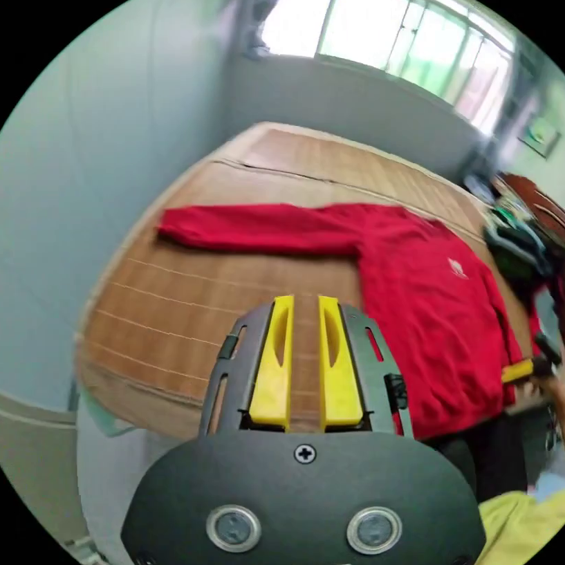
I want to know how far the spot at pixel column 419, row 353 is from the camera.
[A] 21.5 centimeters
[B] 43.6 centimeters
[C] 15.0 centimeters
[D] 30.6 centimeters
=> D
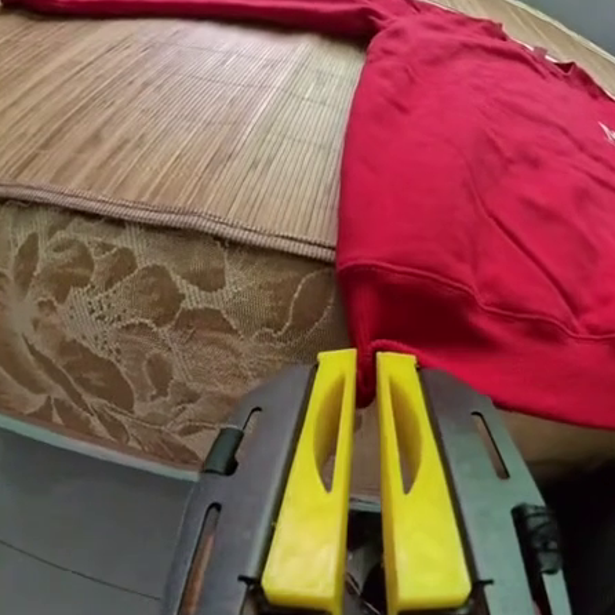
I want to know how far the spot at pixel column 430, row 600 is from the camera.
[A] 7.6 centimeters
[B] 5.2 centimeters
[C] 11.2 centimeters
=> B
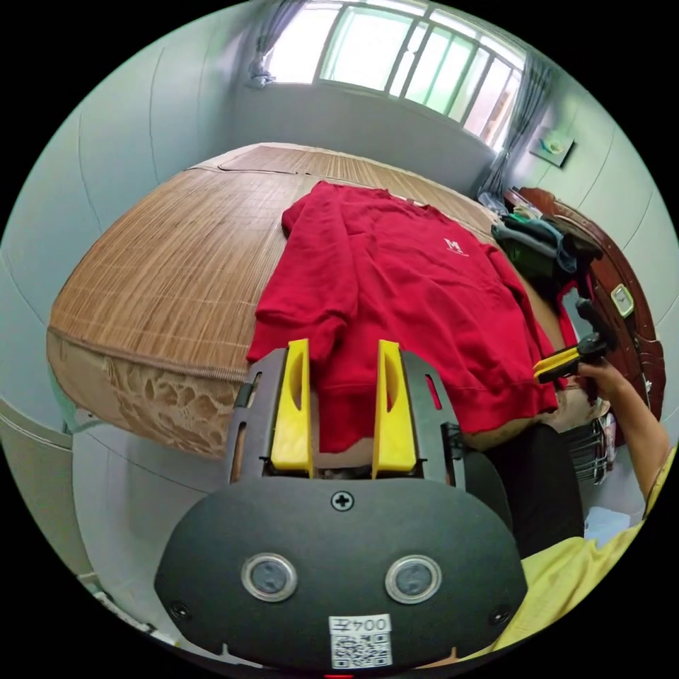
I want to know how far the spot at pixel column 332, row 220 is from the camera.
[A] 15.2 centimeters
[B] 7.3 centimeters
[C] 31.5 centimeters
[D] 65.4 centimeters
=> C
